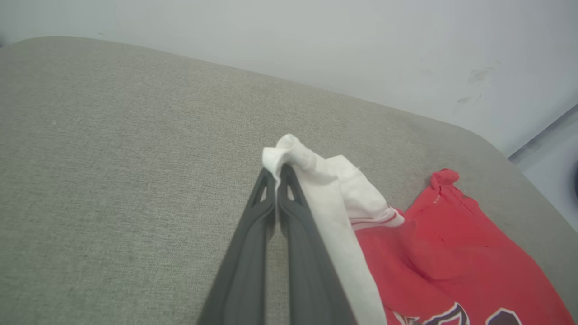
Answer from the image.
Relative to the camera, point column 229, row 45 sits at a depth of 22.9 inches.
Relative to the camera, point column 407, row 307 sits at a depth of 7.3 inches.
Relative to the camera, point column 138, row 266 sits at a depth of 6.5 inches.
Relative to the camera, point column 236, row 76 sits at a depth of 16.3 inches.
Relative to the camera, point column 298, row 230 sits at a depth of 2.8 inches.
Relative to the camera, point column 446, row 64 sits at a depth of 26.3 inches.
